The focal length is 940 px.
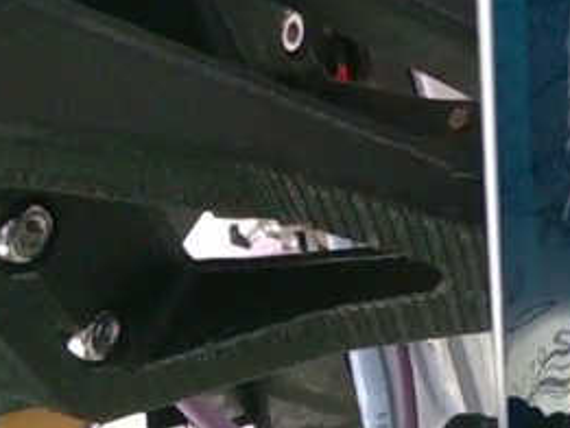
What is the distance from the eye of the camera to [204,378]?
13.2 cm

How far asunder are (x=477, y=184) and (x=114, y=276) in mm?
57

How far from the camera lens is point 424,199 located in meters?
0.096

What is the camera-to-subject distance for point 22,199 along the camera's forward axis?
4.72 inches

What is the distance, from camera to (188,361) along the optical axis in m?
0.131

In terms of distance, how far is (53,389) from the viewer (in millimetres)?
138

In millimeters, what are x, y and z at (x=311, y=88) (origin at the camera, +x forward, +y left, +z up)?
(157, -5, 21)

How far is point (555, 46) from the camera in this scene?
0.084 metres

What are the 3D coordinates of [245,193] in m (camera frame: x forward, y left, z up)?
(0.101, 0.003, 0.002)

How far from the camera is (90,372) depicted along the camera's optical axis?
0.444ft

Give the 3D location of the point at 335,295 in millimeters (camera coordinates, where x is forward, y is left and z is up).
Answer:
(118, -7, -10)

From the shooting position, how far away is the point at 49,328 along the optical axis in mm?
131

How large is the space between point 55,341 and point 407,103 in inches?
2.24

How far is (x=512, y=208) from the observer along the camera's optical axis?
8.8 centimetres
